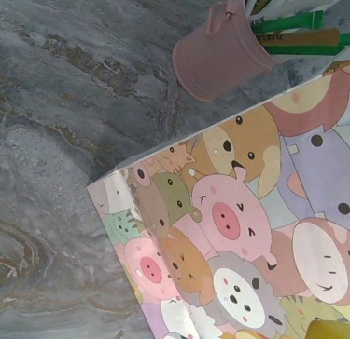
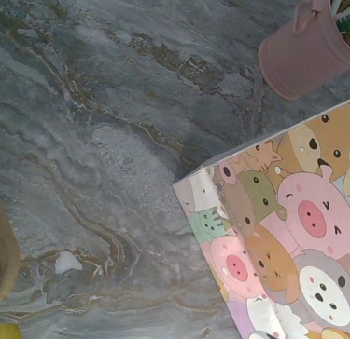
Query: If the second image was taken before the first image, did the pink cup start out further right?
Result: yes
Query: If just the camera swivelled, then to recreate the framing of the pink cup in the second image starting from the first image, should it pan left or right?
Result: left
